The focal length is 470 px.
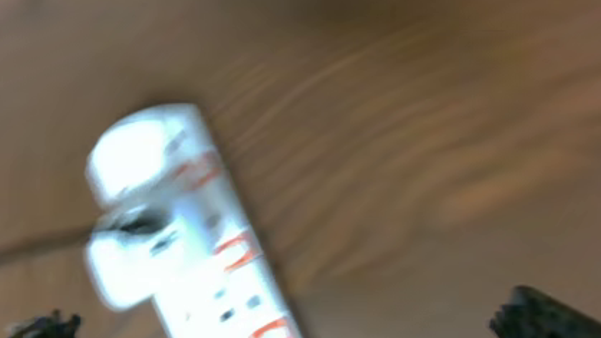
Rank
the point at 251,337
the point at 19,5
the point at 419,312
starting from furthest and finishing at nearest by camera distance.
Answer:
the point at 19,5 > the point at 419,312 > the point at 251,337

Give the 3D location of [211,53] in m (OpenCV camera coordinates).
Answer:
(-0.063, -0.081, 0.325)

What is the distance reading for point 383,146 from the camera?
1.016 feet

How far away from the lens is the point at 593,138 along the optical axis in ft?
0.981

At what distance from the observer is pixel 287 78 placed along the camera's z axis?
1.047ft

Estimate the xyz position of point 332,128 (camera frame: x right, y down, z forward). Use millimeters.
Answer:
(21, -27, 314)

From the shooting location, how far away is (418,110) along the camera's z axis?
31.1 centimetres

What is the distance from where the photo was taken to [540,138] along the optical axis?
30.2 centimetres

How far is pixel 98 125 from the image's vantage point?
324 mm

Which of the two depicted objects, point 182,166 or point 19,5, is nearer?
point 182,166

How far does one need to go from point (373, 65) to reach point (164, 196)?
162 millimetres

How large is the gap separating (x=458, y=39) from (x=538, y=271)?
15.6 centimetres

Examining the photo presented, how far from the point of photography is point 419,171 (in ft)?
1.003

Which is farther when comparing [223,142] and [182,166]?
[223,142]

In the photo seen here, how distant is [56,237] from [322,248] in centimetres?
18.5

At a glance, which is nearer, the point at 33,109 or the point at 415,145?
the point at 415,145

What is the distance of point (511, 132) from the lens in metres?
0.305

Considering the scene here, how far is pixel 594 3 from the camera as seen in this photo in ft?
1.019

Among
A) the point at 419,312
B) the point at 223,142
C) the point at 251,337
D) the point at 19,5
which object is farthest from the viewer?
the point at 19,5

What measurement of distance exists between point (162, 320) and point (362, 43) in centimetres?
22.8

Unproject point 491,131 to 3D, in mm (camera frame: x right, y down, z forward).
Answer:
(122, -24, 306)

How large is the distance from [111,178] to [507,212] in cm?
24.9

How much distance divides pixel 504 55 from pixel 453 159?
0.077m
